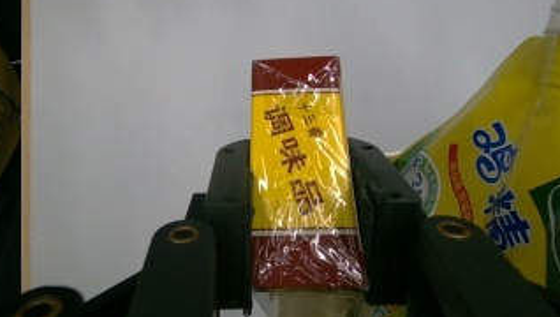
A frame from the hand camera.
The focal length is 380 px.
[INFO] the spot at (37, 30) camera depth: 301 mm
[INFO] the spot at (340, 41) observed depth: 316 mm
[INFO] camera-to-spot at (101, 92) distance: 289 mm
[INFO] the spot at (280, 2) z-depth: 323 mm
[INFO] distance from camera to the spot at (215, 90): 295 mm
